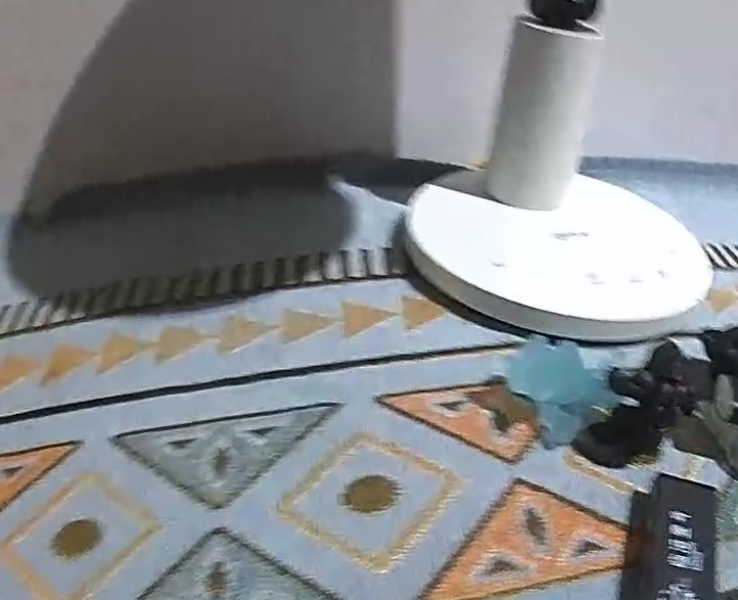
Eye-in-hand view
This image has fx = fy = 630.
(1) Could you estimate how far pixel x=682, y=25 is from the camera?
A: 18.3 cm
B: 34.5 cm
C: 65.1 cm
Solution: B
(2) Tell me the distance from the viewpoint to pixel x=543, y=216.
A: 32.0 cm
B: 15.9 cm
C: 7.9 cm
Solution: A
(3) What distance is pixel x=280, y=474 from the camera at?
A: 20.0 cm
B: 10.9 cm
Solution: A
